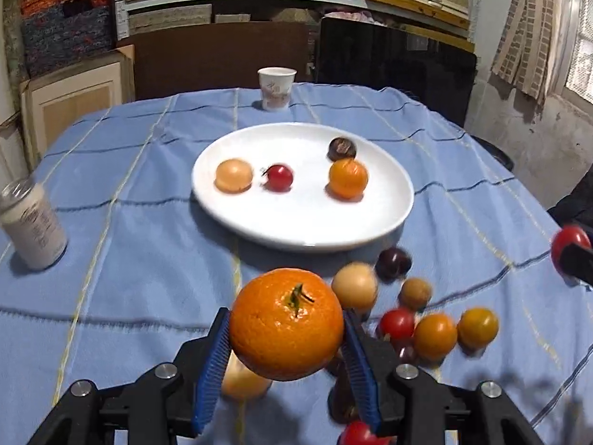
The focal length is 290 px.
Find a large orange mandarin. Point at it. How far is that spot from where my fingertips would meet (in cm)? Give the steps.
Where the fingertips would meet: pixel (284, 320), depth: about 13.1 cm
Large orange mandarin: pixel (286, 323), depth: about 9.6 cm
Ahead = object depth - fingertip depth = 9.6 - 13.1 = -3.5 cm
Right of the fingertips: about 0.1 cm
Down from the fingertips: about -0.8 cm
Total distance = sqrt(ahead^2 + right^2 + down^2) = sqrt((-3.5)^2 + 0.1^2 + (-0.8)^2) = 3.6 cm
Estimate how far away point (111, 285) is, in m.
0.241
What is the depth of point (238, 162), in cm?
32.5
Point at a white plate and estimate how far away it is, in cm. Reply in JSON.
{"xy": [304, 225], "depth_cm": 30.2}
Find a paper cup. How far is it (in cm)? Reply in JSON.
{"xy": [276, 88], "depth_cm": 51.1}
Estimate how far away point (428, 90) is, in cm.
132.2
